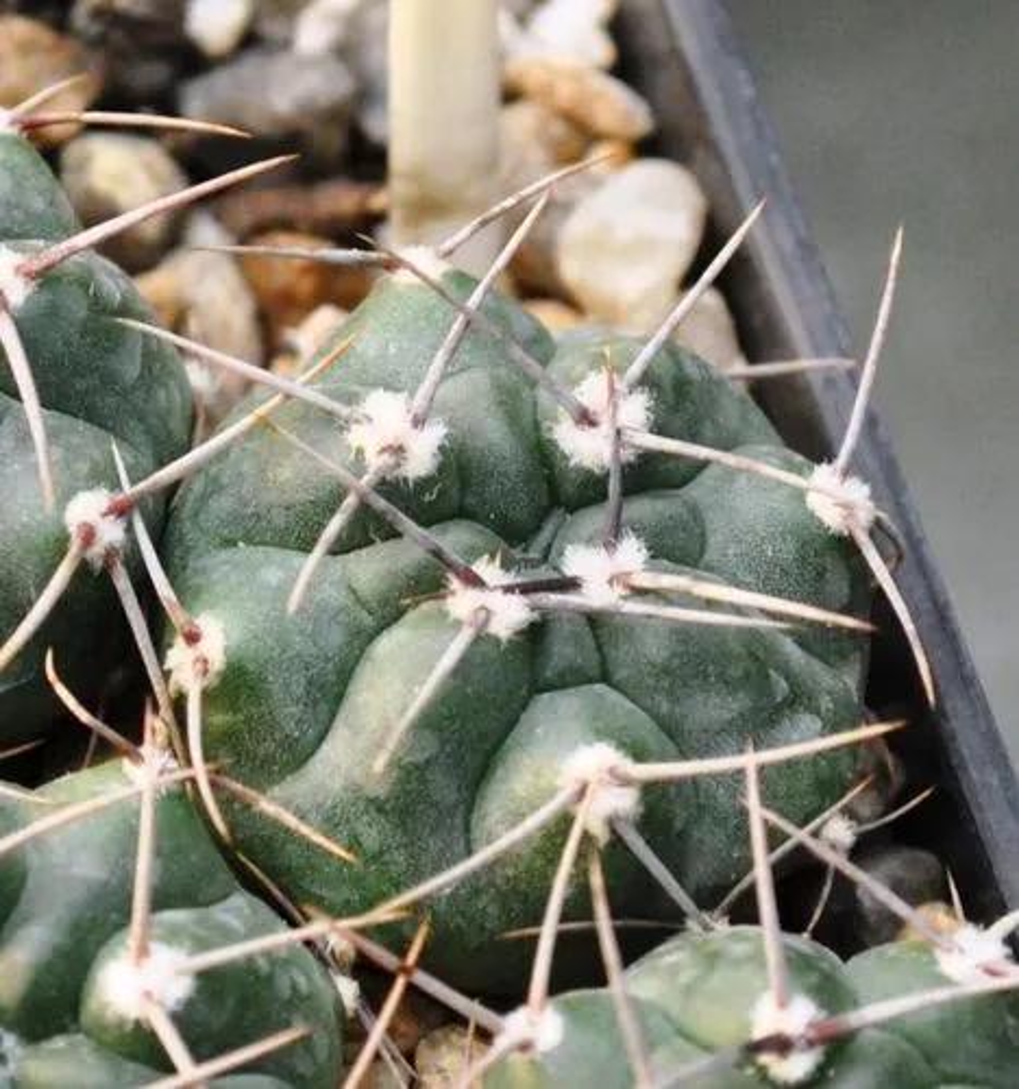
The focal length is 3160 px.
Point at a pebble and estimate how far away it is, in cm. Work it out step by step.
Position in the image: (207, 310)
Opposite edges: (188, 223), (229, 410)
Apparent size = √((229 − 188)² + (410 − 223)²) = 191 px
Real size ≈ 1.9 cm
Distance from the camera = focal length × real size ÷ apparent size = 3160 × 1.9 ÷ 191 = 31.4 cm
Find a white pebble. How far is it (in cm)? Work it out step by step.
Position in the image: (632, 242)
Opposite edges: (593, 316), (676, 164)
Apparent size = √((676 − 593)² + (316 − 164)²) = 173 px
Real size ≈ 1.8 cm
Distance from the camera = focal length × real size ÷ apparent size = 3160 × 1.8 ÷ 173 = 32.9 cm
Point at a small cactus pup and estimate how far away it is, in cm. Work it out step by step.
Position in the image: (512, 613)
Opposite edges: (173, 573), (865, 652)
Apparent size = √((865 − 173)² + (652 − 573)²) = 696 px
Real size ≈ 5.3 cm
Distance from the camera = focal length × real size ÷ apparent size = 3160 × 5.3 ÷ 696 = 24.1 cm
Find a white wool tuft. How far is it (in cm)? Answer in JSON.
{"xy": [602, 432], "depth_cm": 24.5}
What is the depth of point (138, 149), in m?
0.331
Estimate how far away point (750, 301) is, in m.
0.311
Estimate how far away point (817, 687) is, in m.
0.251
